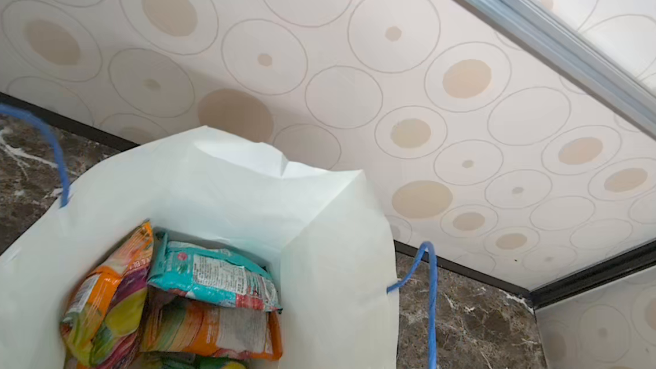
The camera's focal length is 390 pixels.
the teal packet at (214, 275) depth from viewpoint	0.41 meters
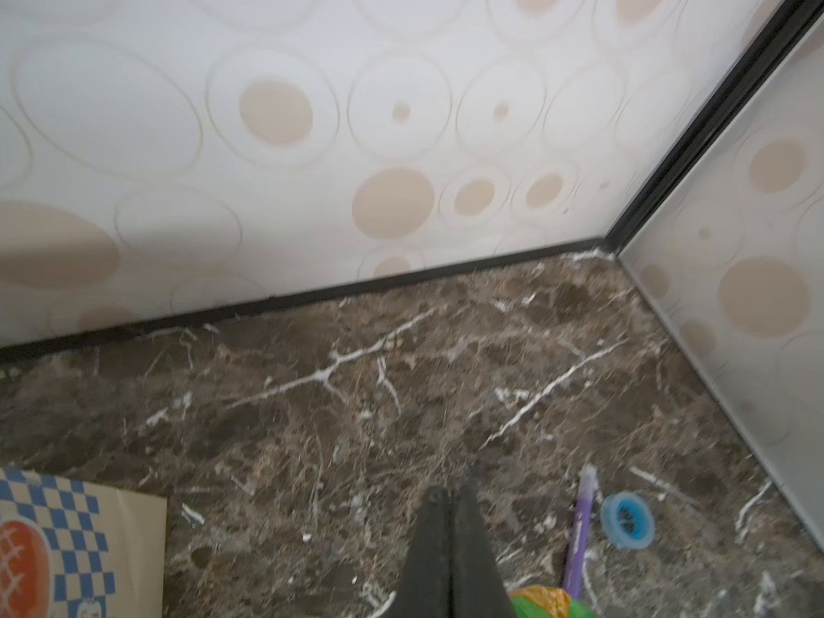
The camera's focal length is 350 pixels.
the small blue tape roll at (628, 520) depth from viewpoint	0.37 meters
